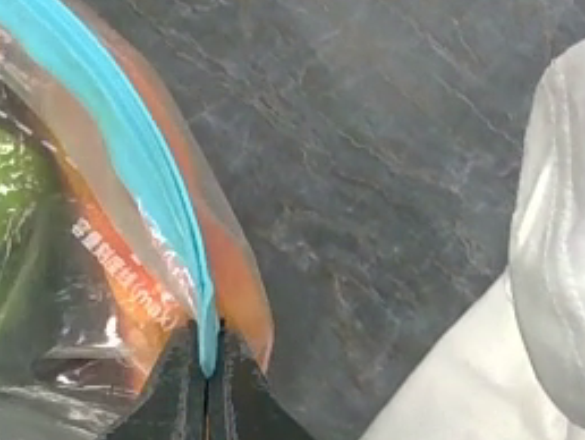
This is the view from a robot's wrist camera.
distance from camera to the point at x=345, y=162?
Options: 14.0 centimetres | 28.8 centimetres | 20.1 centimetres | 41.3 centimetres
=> 41.3 centimetres
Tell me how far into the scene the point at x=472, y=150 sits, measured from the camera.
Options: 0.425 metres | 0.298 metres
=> 0.425 metres
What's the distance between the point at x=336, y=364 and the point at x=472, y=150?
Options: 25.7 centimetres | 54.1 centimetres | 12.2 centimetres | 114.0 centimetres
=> 12.2 centimetres
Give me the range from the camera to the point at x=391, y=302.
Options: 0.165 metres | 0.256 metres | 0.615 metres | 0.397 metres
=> 0.397 metres
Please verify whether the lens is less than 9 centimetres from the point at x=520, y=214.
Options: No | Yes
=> No
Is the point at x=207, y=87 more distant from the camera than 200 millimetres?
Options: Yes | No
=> Yes
